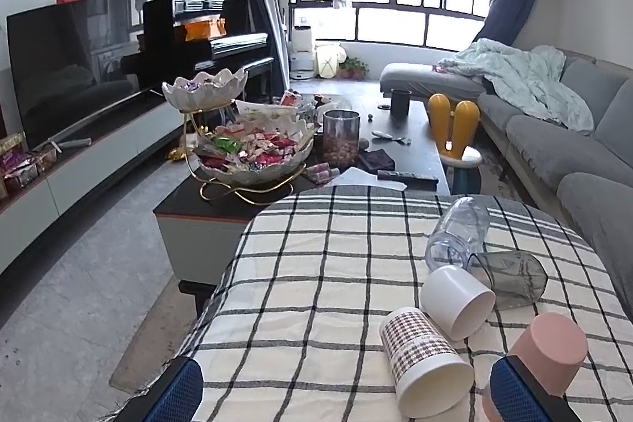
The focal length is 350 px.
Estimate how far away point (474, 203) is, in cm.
47.6
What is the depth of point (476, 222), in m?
0.463
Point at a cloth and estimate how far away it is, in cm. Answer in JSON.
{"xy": [525, 77], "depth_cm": 193.2}
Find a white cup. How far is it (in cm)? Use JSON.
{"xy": [456, 301], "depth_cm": 33.9}
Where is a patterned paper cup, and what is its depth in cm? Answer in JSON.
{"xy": [434, 377], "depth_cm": 26.4}
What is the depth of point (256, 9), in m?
2.656
